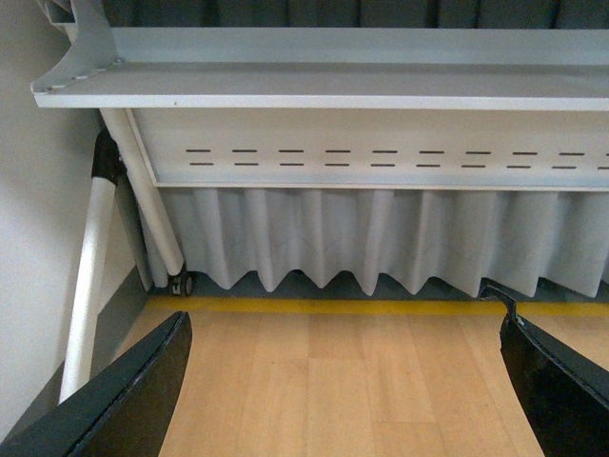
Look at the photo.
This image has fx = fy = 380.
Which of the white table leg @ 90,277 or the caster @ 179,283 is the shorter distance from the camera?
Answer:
white table leg
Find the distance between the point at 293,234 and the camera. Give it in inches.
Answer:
34.5
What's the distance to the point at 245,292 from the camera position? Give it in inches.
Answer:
37.1
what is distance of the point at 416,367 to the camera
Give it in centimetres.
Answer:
76.7
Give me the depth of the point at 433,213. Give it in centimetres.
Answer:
83.2
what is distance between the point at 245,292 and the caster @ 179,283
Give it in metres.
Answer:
0.162
